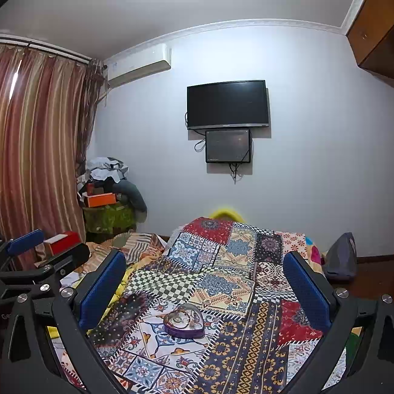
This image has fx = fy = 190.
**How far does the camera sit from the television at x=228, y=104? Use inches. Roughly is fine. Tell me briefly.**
The estimated depth of the television at x=228, y=104 from the camera is 58 in.

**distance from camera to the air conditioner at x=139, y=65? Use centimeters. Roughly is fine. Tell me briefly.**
From the lens, the air conditioner at x=139, y=65 is about 162 cm away.

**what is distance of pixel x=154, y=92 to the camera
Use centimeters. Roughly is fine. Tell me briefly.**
The depth of pixel x=154, y=92 is 176 cm.

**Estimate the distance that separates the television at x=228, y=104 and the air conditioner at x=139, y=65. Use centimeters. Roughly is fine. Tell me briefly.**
Between the television at x=228, y=104 and the air conditioner at x=139, y=65, the distance is 113 cm.

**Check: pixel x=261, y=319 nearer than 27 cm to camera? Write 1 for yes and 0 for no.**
0

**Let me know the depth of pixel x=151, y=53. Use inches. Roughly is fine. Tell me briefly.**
From where the picture was taken, pixel x=151, y=53 is about 61 in away.

